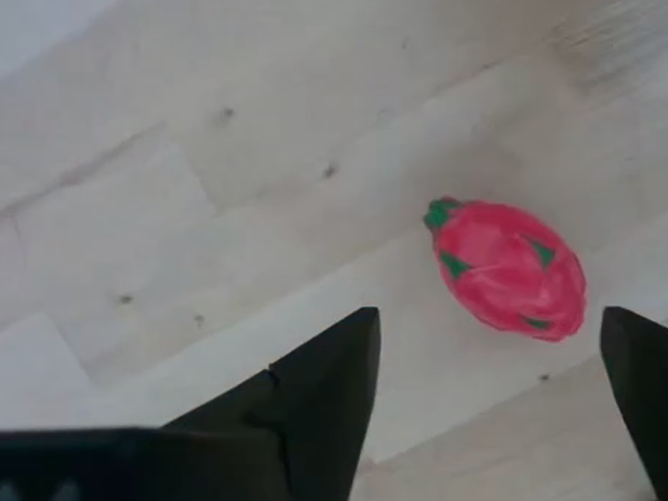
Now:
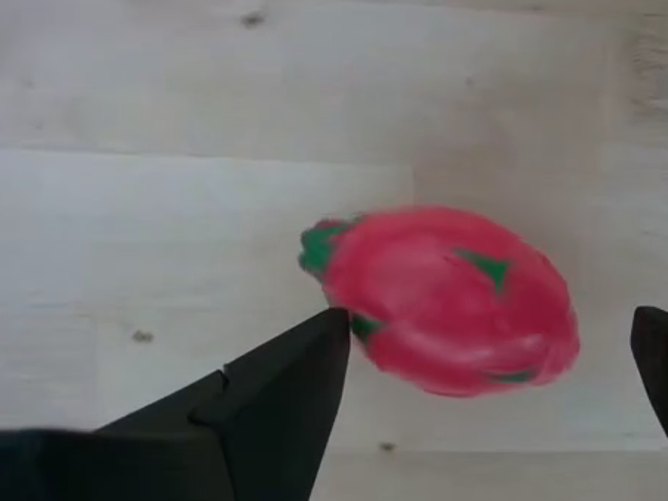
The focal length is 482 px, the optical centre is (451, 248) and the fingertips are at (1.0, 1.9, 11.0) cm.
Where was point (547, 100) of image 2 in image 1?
[525, 112]
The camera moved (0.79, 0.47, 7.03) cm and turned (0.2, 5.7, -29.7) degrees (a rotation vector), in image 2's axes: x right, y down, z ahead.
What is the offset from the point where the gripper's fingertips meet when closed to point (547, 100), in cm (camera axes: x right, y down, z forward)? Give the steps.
In image 1: (525, 112)
Lens distortion: small
Corrected for the turn = (525, 112) rotated by (-0.2, -5.7, 29.7) degrees = (535, 158)
Parallax in y = 158 - 100 = 58 px
Pixels from centre = 158 - 248 = -90 px
Depth = (focal length × move down - pixels from centre × move ahead) / parallax = (482 × 0.47 - (-90) × 7.03) / 58 = (226.54 - (-632.7)) / 58 = 859.24 / 58 = 14.8 cm
Right of the camera = (x - centre x) × depth / focal length = (547 - 451) × 14.8 / 482 = 2.9 cm
Down from the camera = (y - centre y) × depth / focal length = (100 - 248) × 14.8 / 482 = -4.5 cm
Offset = (right, down, depth) - fingertips = (2.9, -4.5, 14.8) - (1.0, 1.9, 11.0) = (1.9, -6.4, 3.8) cm
Between the fingers? no
